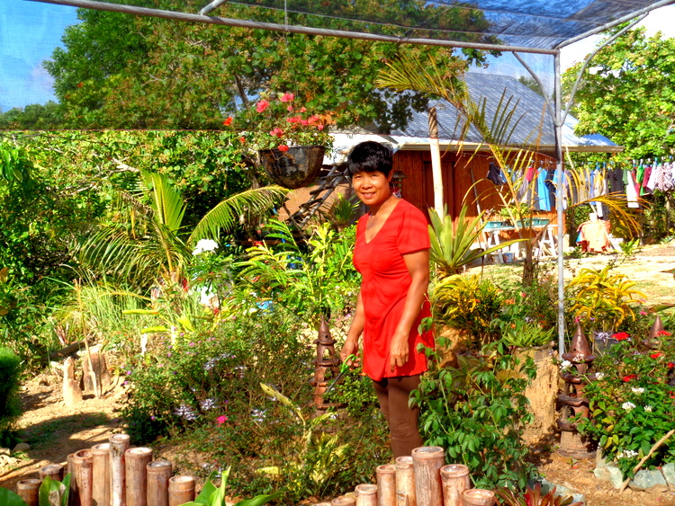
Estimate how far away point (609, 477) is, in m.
3.766
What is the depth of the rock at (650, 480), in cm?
363.3
